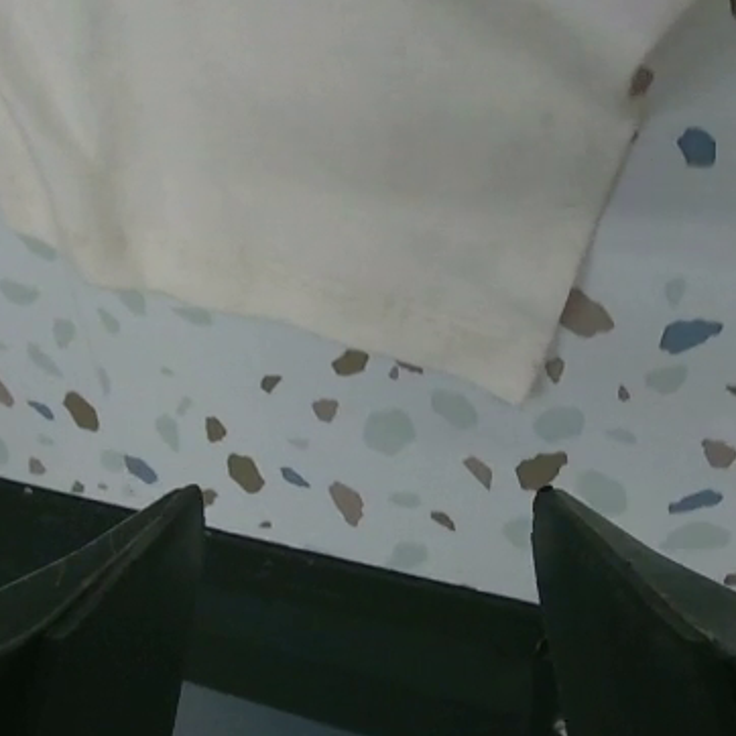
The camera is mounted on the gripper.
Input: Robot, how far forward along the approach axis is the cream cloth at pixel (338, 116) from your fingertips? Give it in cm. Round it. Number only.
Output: 10
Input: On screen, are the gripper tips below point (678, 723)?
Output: no
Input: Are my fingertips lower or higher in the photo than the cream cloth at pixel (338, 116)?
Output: lower
